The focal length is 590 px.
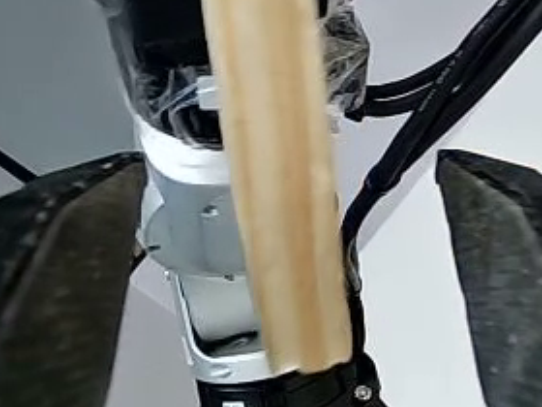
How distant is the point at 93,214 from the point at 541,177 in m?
0.06

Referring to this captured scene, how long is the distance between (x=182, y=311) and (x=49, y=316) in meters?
0.14

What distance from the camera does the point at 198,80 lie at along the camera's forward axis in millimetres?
152

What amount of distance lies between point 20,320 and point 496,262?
58mm

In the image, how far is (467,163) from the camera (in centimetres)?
9.0

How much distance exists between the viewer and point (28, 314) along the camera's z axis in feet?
0.21

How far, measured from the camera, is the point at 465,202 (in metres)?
0.09

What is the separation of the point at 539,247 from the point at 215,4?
6.3 centimetres

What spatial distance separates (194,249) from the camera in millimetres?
186

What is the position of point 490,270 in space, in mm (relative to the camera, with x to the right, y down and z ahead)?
(30, 9, 80)

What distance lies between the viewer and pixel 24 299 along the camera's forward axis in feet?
0.21

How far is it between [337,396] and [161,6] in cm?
15.5

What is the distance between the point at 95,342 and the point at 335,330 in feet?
0.18

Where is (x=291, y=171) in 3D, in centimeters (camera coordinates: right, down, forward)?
(0.4, -0.6, 10.8)

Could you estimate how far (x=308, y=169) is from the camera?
10.8 cm

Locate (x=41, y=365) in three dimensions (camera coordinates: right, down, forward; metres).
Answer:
(-0.026, 0.018, 0.069)

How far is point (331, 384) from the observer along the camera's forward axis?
0.722ft

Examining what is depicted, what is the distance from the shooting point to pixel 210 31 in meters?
0.10
